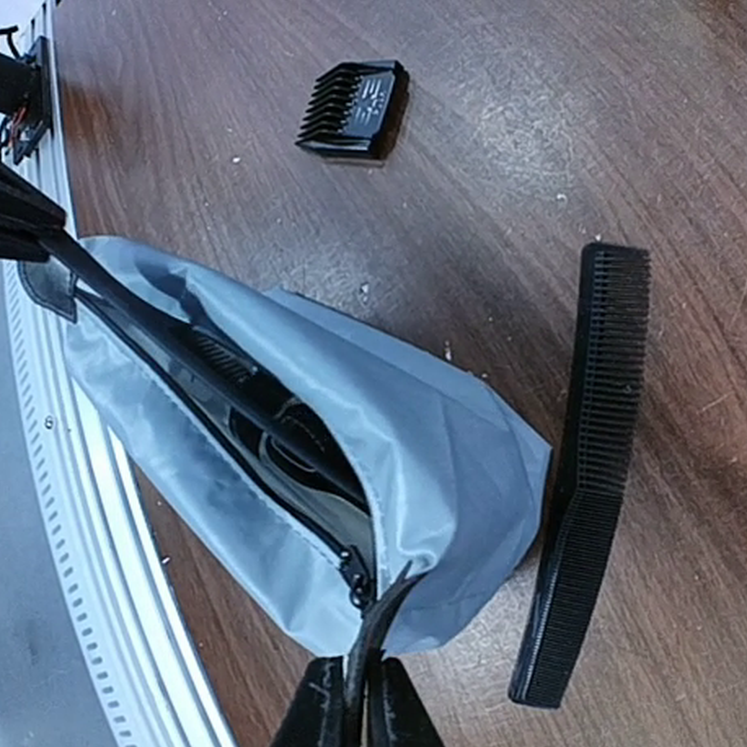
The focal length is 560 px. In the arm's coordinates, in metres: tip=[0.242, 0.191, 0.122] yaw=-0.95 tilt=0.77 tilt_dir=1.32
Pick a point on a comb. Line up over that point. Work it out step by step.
Comb: at (167, 331)
Where the gripper would land: (438, 628)
Gap right in the image ≈ -0.076 m
Gap up in the image ≈ 0.080 m
Image right, in the arm's axes = (cos(yaw), sin(yaw)) = (cos(-0.95), sin(-0.95)) = (0.582, -0.813)
Image up, in the arm's axes = (-sin(yaw), cos(yaw)) = (0.813, 0.582)
Move = gap right × image right + gap up × image up = -0.076 × (0.582, -0.813) + 0.080 × (0.813, 0.582) = (0.021, 0.108) m
Goal = tip + move = (0.242, 0.191) + (0.021, 0.108) = (0.263, 0.299) m
Length of the move = √(0.021² + 0.108²) = 0.110 m
Already lined up (within 0.02 m)? 0.110 ≥ 0.02, so no
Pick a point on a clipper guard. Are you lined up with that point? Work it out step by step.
Clipper guard: at (354, 108)
Where the gripper would land: (438, 628)
Gap right in the image ≈ -0.057 m
Gap up in the image ≈ 0.201 m
Image right, in the arm's axes = (cos(yaw), sin(yaw)) = (cos(-0.95), sin(-0.95)) = (0.582, -0.813)
Image up, in the arm's axes = (-sin(yaw), cos(yaw)) = (0.813, 0.582)
Move = gap right × image right + gap up × image up = -0.057 × (0.582, -0.813) + 0.201 × (0.813, 0.582) = (0.130, 0.163) m
Goal = tip + move = (0.242, 0.191) + (0.130, 0.163) = (0.372, 0.354) m
Length of the move = √(0.130² + 0.163²) = 0.208 m
Lined up (within 0.02 m)? 0.208 ≥ 0.02, so no
